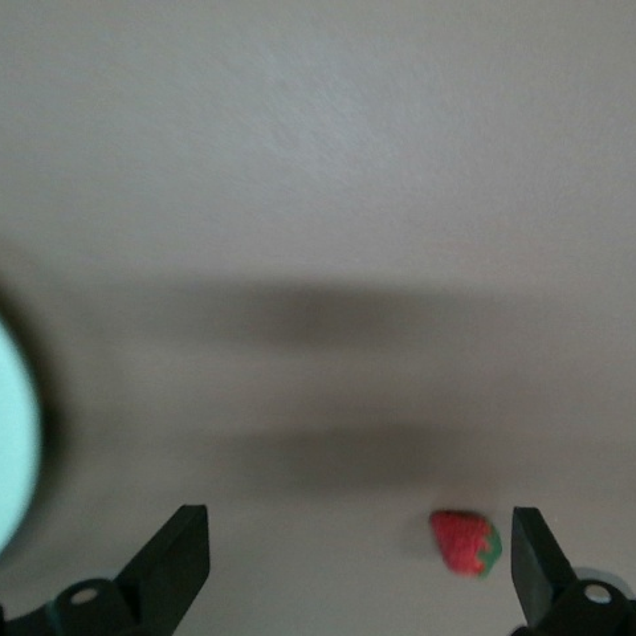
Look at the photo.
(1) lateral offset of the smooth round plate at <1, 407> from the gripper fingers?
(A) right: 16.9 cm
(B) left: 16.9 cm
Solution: B
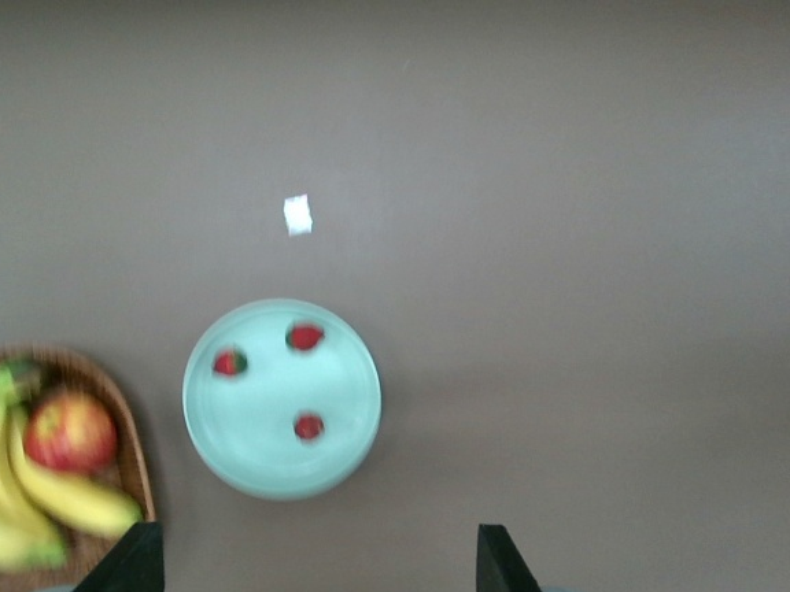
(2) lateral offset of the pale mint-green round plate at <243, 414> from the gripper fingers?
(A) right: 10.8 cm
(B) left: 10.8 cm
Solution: B
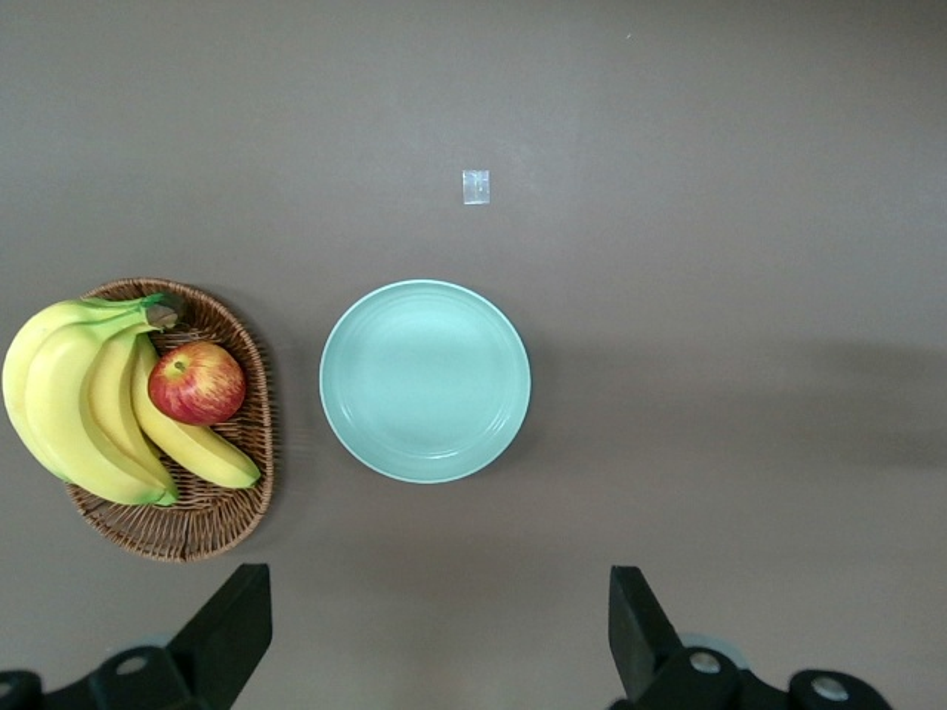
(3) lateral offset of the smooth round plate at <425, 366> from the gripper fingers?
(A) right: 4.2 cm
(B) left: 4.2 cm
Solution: B
